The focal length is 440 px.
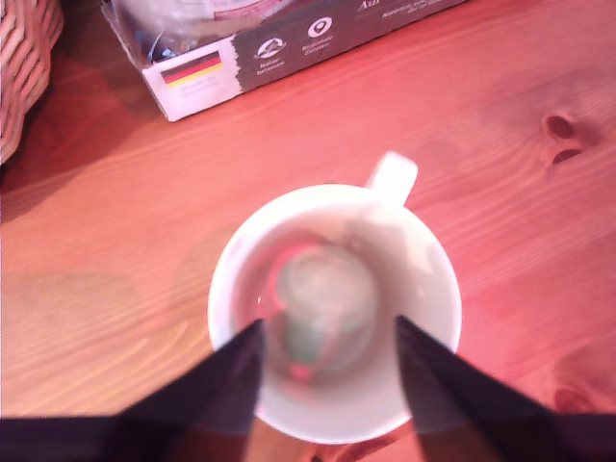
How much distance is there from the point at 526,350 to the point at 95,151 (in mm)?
243

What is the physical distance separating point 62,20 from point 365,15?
152mm

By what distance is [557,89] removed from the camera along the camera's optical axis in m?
0.25

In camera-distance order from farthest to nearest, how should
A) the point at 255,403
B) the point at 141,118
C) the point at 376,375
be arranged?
the point at 141,118 > the point at 376,375 > the point at 255,403

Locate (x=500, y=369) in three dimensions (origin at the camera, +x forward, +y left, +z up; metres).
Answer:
(0.222, -0.097, -0.070)

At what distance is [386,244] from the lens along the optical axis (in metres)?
0.17

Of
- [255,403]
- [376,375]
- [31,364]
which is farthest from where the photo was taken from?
[31,364]

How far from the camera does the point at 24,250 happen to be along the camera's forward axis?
21.5cm

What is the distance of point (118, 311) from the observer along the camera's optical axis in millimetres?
213

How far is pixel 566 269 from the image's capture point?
0.767 ft

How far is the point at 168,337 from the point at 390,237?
12.2 centimetres

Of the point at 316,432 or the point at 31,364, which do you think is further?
the point at 31,364

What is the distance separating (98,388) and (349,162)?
0.17 meters

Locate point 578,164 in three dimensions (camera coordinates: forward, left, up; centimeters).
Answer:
(24.6, -15.2, 3.8)

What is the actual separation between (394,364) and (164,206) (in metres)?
0.14

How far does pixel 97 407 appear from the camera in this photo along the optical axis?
0.672 ft

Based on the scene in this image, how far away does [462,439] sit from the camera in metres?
0.09

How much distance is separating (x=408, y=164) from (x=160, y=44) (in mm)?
113

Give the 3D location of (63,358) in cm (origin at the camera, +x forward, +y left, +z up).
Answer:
(20.7, 11.5, -6.0)

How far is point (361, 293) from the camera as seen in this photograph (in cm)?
19.8

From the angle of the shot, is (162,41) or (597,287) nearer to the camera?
(162,41)

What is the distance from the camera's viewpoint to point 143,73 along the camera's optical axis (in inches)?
7.18

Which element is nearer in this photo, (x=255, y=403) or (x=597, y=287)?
(x=255, y=403)
